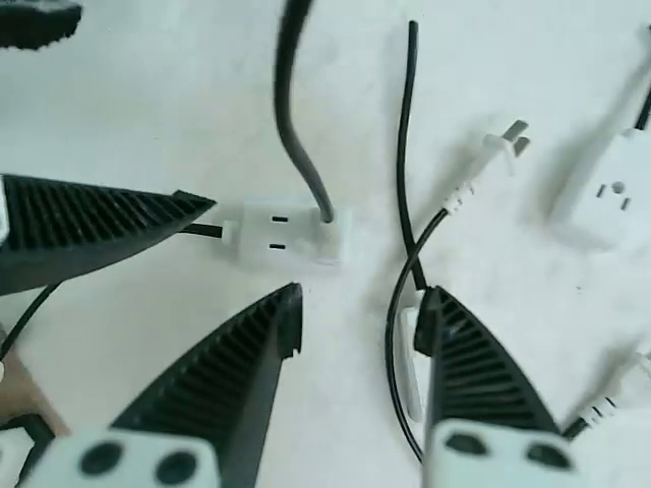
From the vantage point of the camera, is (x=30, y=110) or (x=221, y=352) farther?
(x=30, y=110)

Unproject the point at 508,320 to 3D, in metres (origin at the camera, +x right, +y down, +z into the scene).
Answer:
(0.080, 0.035, 0.211)

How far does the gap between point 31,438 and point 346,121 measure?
195 millimetres

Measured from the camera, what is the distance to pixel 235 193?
212 mm

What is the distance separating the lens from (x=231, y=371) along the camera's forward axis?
98mm

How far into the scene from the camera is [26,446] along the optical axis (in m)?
0.189

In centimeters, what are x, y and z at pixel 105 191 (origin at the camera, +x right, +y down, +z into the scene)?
(-6.3, -1.5, 12.6)

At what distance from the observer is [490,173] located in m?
0.204

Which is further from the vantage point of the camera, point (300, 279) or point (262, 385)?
point (300, 279)

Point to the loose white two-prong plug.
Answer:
(501, 144)

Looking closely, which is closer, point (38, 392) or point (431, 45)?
point (38, 392)

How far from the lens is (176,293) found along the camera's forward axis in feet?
0.676

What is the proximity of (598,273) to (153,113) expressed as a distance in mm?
221

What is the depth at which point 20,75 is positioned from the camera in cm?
21.4

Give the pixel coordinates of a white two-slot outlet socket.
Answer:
(287, 235)

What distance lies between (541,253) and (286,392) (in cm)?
13.4

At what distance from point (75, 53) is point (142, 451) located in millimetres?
210

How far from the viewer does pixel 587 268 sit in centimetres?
21.6

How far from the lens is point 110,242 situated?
0.385 feet
